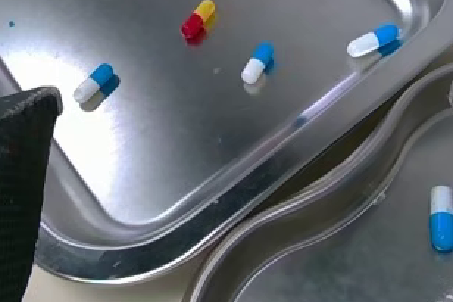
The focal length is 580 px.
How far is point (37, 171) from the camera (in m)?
0.09
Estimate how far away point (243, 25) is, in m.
0.27
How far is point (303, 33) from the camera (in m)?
0.26
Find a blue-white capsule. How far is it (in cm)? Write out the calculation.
Pixel: (443, 204)
Opposite edges: (442, 186), (442, 251)
Size in the image = 251 - 186 = 65 px
Physical size ≈ 2.2 cm
Distance = focal length · physical size / size in the image = 580 · 2.2 / 65 = 19.6 cm
